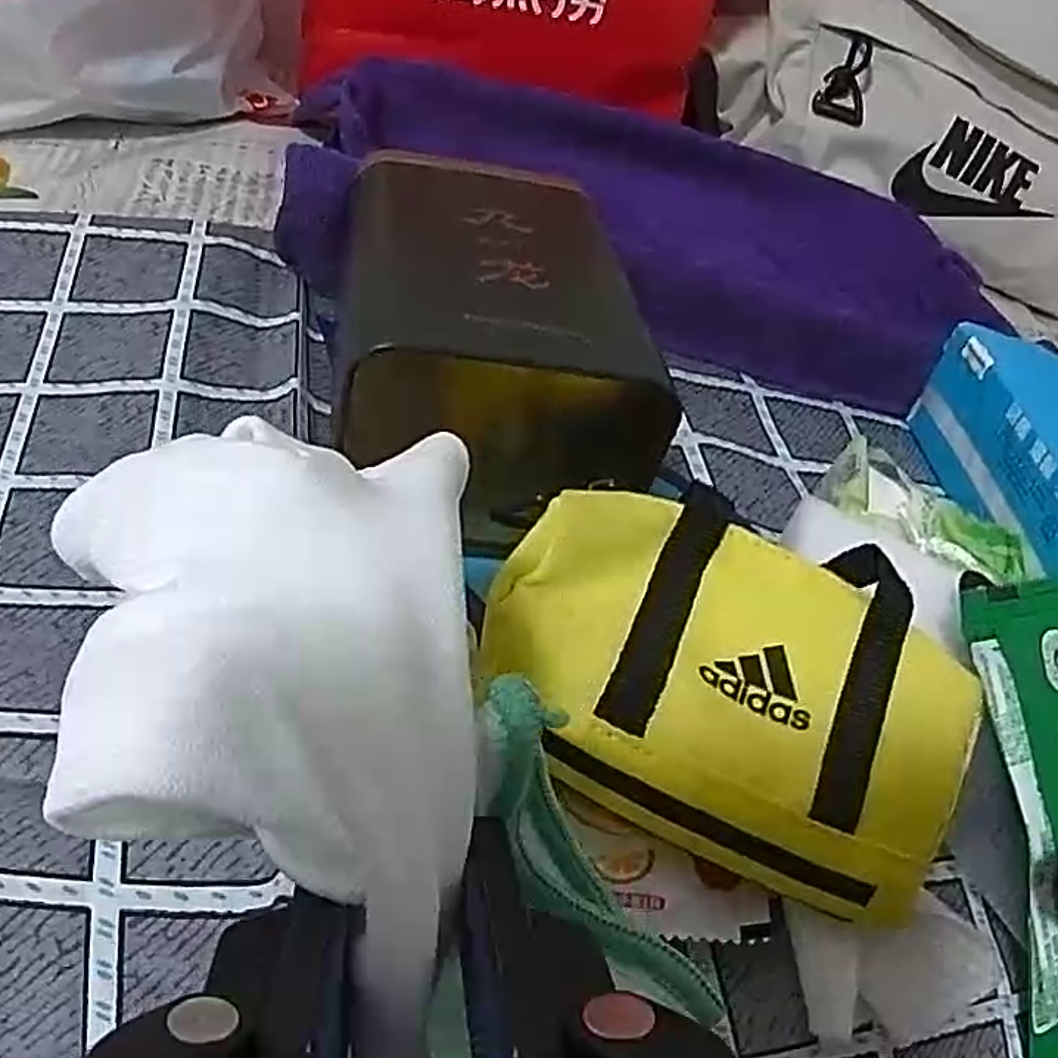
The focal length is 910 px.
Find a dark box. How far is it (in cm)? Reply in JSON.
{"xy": [487, 319], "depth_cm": 20.2}
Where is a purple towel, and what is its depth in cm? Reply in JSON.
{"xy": [724, 271], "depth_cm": 30.1}
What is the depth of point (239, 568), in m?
0.110
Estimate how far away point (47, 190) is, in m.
0.344
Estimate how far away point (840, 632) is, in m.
0.179
